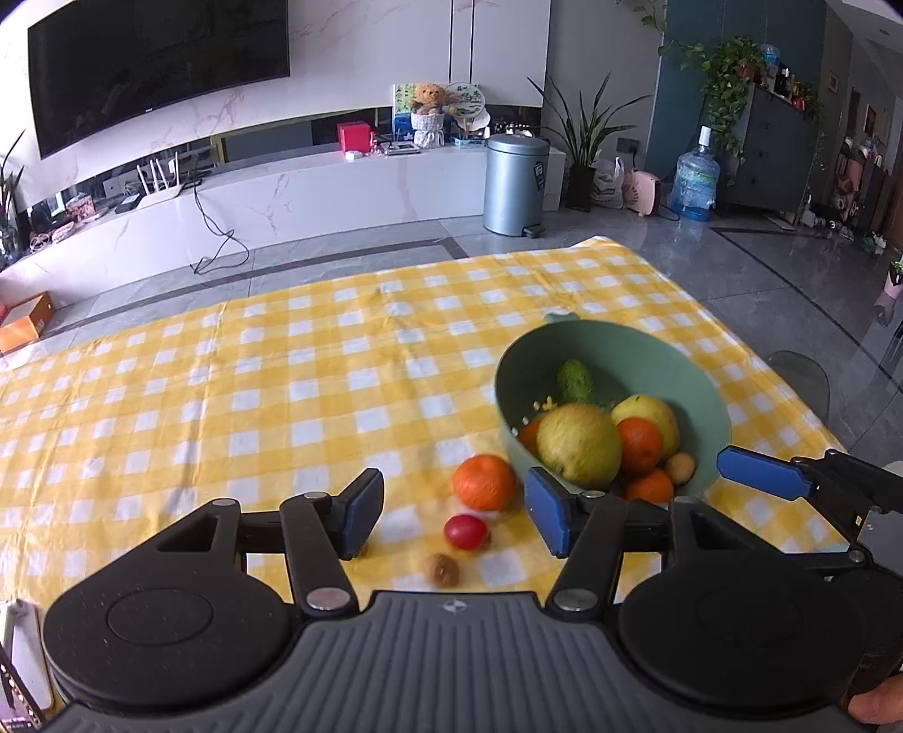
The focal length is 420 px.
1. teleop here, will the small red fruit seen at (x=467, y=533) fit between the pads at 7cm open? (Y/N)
Y
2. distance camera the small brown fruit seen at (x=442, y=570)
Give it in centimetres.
~26cm
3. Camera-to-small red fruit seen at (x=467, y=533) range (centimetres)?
~28cm
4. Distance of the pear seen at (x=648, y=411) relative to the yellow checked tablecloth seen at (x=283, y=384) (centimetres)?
~35cm
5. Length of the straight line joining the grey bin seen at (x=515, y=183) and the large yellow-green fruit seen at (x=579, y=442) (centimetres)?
~148cm
